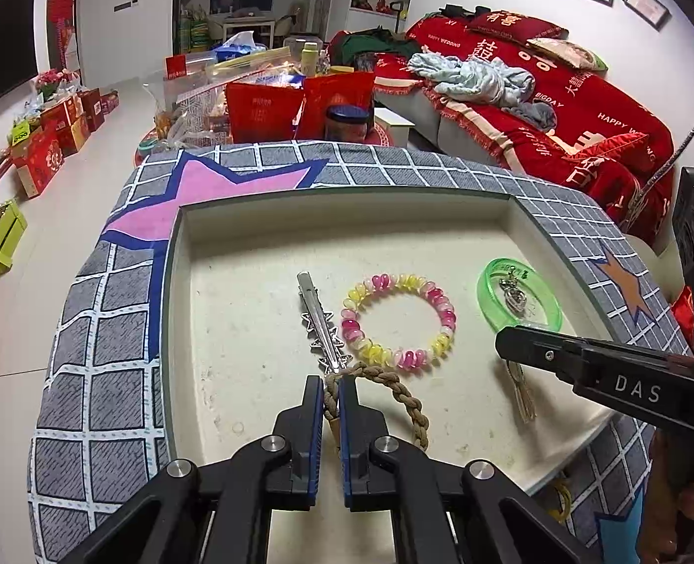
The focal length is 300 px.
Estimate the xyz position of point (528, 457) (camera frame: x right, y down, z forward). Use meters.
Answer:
(0.108, 0.099, 0.133)

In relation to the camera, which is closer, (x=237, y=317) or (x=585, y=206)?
(x=237, y=317)

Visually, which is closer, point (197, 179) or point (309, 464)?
point (309, 464)

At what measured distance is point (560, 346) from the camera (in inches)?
4.73

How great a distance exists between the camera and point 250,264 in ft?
0.63

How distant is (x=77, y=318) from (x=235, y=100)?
1.814 ft

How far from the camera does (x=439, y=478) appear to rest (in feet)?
0.20

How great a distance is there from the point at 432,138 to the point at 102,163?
6.322 feet

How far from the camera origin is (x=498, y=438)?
13.9cm

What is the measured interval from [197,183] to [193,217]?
0.313 ft

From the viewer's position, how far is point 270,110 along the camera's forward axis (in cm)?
53.0

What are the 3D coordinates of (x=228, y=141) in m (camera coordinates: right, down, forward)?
(-0.260, -0.320, 0.597)

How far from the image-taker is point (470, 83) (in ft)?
3.78

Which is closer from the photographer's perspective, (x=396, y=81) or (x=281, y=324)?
(x=281, y=324)

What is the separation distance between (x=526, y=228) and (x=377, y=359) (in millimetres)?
207

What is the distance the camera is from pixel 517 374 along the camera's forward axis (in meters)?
0.16

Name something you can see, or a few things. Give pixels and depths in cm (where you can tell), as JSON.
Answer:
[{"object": "braided tan rope bracelet", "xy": [402, 395]}, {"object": "silver star hair clip", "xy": [320, 320], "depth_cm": 16.6}, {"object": "green bangle", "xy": [518, 302]}, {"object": "grey grid-patterned cushion", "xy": [96, 343], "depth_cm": 13.6}, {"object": "cream tray", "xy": [240, 244], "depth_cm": 19.7}, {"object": "jar", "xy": [348, 122], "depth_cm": 58.2}]

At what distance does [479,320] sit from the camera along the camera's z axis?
19.2 centimetres
